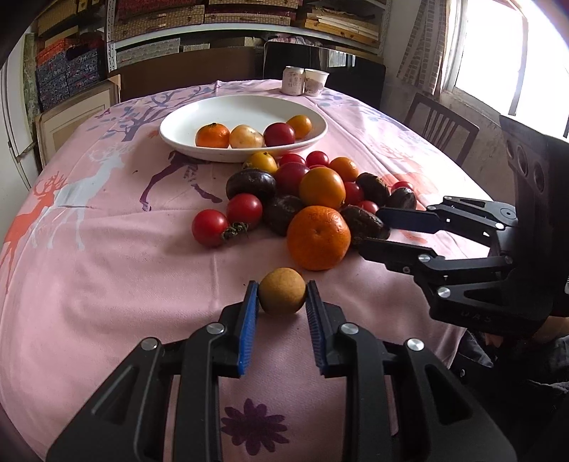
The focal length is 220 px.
Euclidean distance the spot at pixel (373,116) to the spot at pixel (417,159) (inches) ... 8
the spot at pixel (373,116) or the spot at pixel (258,96) in front ... spot at pixel (258,96)
range to the spot at pixel (169,103) (inches) ... 18
the spot at pixel (342,85) observed depth (inches) ... 48
the spot at pixel (417,159) depth (inches) ... 14
